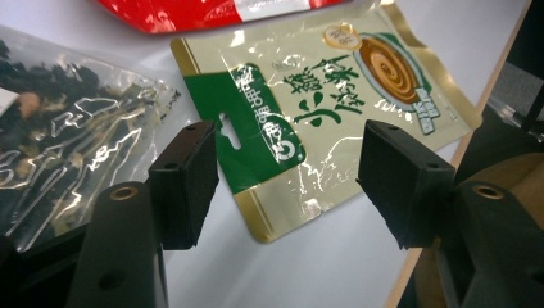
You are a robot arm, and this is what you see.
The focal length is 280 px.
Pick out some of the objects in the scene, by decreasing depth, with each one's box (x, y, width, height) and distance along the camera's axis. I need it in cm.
1. green and gold packet: [172, 1, 309, 242]; 17.5 cm
2. clear plastic bag: [0, 27, 180, 223]; 13.0 cm

